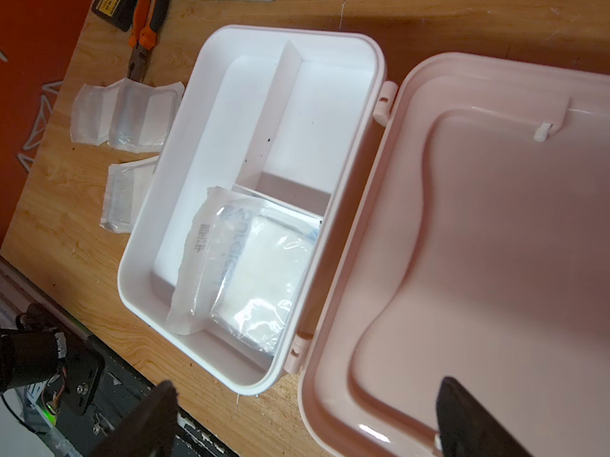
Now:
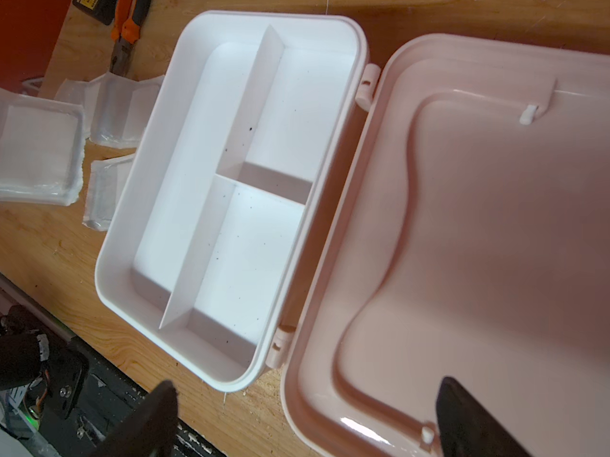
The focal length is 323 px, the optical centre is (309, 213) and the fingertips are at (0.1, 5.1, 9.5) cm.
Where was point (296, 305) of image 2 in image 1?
[313, 312]
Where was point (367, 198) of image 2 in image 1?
[384, 206]
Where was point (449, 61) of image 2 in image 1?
[464, 78]
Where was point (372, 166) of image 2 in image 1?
[389, 177]
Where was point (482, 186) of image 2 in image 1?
[497, 199]
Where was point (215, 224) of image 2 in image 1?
[233, 233]
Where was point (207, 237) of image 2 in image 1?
[225, 245]
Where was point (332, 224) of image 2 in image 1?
[350, 231]
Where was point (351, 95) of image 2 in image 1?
[369, 110]
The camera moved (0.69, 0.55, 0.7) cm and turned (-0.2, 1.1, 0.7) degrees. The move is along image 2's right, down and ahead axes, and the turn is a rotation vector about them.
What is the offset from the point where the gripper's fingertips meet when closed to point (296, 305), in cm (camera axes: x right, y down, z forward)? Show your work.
Match in image 1: (313, 312)
Lens distortion: small
Without the rotation = (313, 312) rotated by (0.2, -1.1, -0.7) degrees = (308, 311)
Parallax in x = 308 − 296 = 12 px
Pixels from centre = 308 − 309 = -1 px
Depth = (focal length × move right − pixels from centre × move ahead) ÷ parallax = (323 × 0.69 − (-1) × 0.7) ÷ 12 = (222.87 − (-0.7)) ÷ 12 = 223.57 ÷ 12 = 18.6 cm
Right of the camera ≈ -0.8 cm
Down from the camera ≈ 5.0 cm
From the fingertips = (right, down, depth) − fingertips = (-0.8, 5.0, 18.6) − (0.1, 5.1, 9.5) = (-0.9, -0.1, 9.1) cm
Would the fingertips close on that exact spot? no
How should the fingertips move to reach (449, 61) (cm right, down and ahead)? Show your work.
Match in image 1: (464, 78)
Lens distortion: small
Without the rotation = (464, 78) rotated by (0.2, -1.1, -0.7) degrees = (455, 76)
Parallax in y = 76 − 61 = 15 px
Pixels from centre = 76 − 213 = -137 px
Depth = (focal length × move down − pixels from centre × move ahead) ÷ parallax = (323 × 0.55 − (-137) × 0.7) ÷ 15 = (177.65 − (-95.9)) ÷ 15 = 273.55 ÷ 15 = 18.2 cm
Right of the camera ≈ 8.0 cm
Down from the camera ≈ -8.0 cm
From the fingertips = (right, down, depth) − fingertips = (8.0, -8.0, 18.2) − (0.1, 5.1, 9.5) = (7.9, -13.1, 8.7) cm
Would the fingertips close on that exact spot? no
